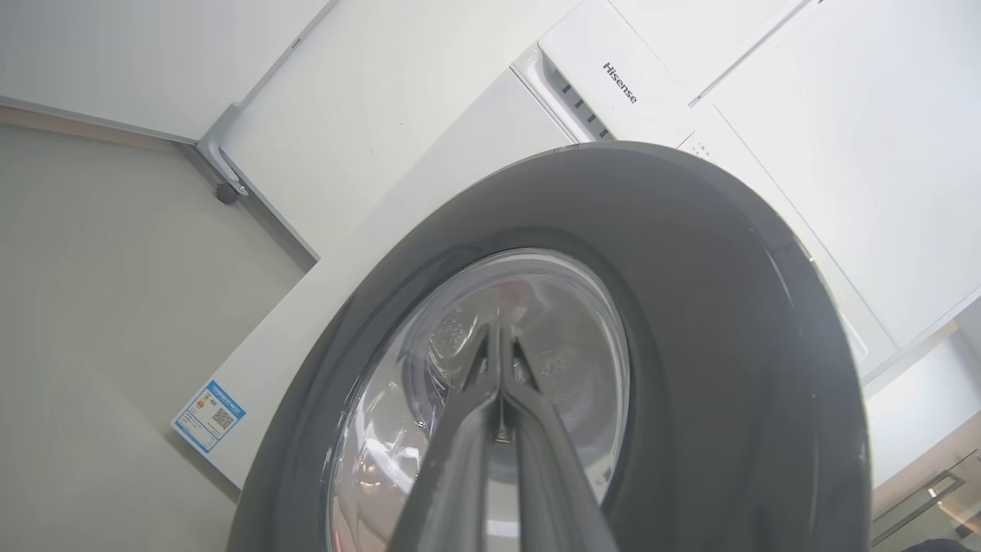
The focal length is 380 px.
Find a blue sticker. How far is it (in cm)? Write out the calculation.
Pixel: (208, 415)
Endpoints: (192, 401), (226, 433)
Span in the image = sqrt((226 - 192)**2 + (433 - 401)**2) = 47 px
True span ~ 6.0 cm
Distance from the camera = focal length * true span / span in the image = 380 * 6.0 / 47 = 48.5 cm
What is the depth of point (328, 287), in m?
0.436
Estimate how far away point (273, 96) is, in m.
0.896
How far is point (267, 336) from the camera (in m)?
0.452
